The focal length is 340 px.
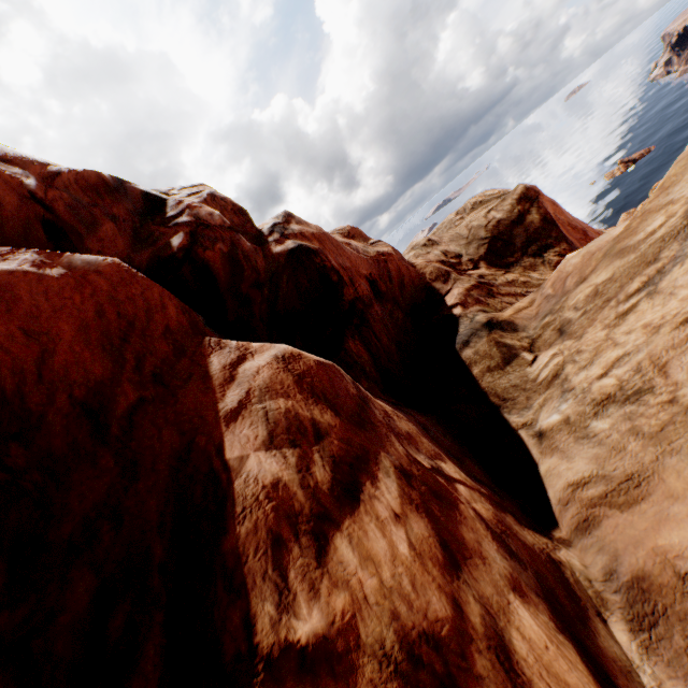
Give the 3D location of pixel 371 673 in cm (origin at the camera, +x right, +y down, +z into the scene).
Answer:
(18, 220, 229)

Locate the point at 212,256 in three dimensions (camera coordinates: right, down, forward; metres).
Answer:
(-2.90, -1.93, 7.58)

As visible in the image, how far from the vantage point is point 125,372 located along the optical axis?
4.22 meters

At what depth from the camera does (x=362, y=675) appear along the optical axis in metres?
2.28

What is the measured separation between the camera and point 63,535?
2945mm

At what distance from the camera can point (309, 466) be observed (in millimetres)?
3643

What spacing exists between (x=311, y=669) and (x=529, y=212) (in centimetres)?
1732

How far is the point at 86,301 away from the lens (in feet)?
13.7

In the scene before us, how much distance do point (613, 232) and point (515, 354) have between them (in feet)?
12.0

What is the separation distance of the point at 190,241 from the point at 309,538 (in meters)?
6.78

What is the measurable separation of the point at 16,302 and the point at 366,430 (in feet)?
13.8

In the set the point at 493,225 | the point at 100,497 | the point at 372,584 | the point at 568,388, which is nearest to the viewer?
the point at 372,584

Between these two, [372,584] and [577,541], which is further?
[577,541]

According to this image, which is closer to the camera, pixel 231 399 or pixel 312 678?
pixel 312 678

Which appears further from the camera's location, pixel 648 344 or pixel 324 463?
pixel 648 344

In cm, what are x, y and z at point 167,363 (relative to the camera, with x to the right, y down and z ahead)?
(-245, 28, 477)

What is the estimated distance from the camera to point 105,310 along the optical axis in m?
4.38

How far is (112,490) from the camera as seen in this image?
340 centimetres

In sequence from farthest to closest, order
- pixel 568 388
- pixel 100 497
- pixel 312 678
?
1. pixel 568 388
2. pixel 100 497
3. pixel 312 678

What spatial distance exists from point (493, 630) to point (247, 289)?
7.71 metres

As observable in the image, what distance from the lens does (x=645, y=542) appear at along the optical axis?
13.4 ft

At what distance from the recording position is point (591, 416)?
559 centimetres

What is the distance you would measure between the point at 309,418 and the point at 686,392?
4.87 m
